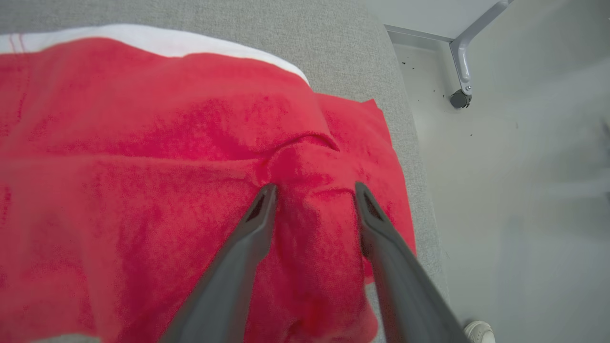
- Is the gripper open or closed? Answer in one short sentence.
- The gripper is partly open, with a gap between its two fingers.
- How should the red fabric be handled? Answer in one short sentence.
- Pinch a fold of it gently and move it slowly so it doesn't bunch up or slip.
- Give me the range from the camera to the spot at x=365, y=20. [cm] Round it.
- 27 centimetres
- Quick one: depth of the spot at x=349, y=89, in cm? Round it.
- 22 centimetres
- How far away does the spot at x=282, y=29 sit from the point where this was shot, in cm? Round it.
- 22 centimetres
- The caster wheel at pixel x=459, y=98 or the spot at x=305, y=30: which one is farther away from the camera?
- the caster wheel at pixel x=459, y=98
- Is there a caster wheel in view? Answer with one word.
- Yes
